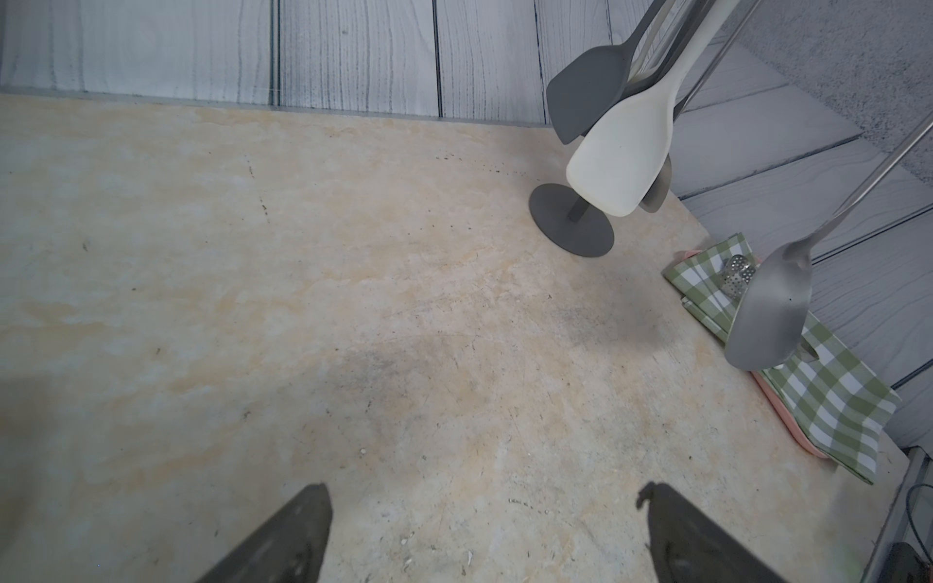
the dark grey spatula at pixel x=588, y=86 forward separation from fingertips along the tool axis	0.34 meters
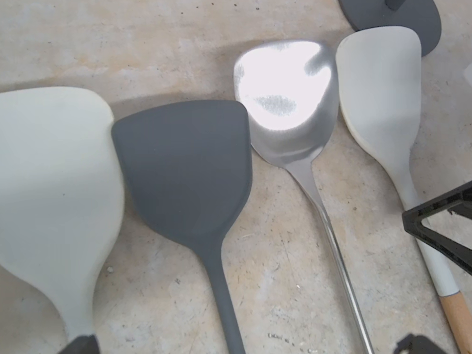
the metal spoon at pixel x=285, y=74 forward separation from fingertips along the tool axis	0.19 meters
